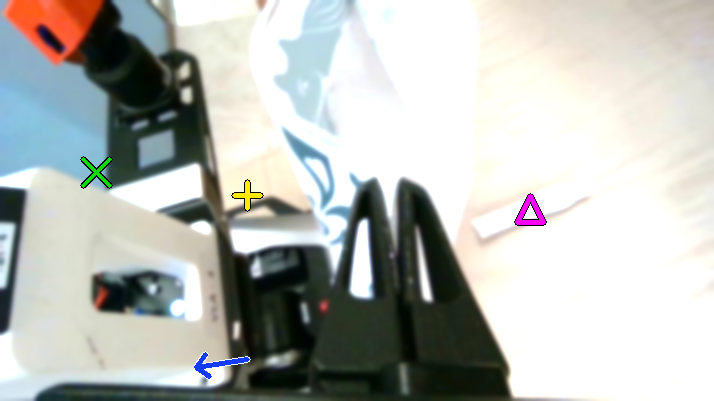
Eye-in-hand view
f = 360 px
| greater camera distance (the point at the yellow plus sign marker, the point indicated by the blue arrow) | the point at the yellow plus sign marker |
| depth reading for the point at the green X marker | 42.6 inches |
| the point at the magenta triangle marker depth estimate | 8.7 inches |
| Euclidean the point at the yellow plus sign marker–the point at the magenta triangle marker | 44.1 inches |
